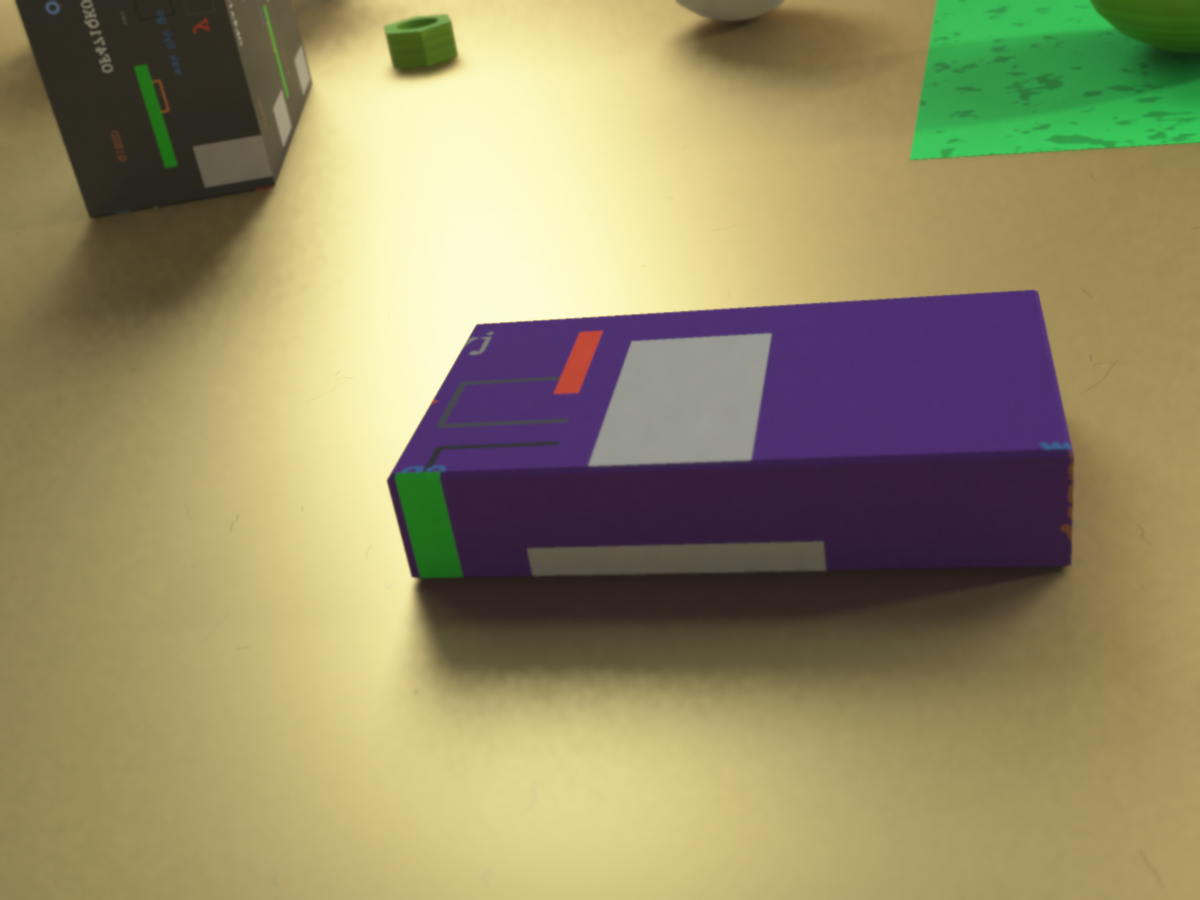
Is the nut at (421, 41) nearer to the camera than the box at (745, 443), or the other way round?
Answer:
the box
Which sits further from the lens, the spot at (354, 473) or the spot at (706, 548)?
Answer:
the spot at (354, 473)
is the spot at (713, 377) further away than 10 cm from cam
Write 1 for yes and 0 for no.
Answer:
1
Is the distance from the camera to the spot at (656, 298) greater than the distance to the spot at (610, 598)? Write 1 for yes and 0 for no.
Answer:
1
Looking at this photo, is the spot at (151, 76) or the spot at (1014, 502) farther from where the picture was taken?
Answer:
the spot at (151, 76)
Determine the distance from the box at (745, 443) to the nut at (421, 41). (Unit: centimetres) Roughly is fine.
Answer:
37 cm
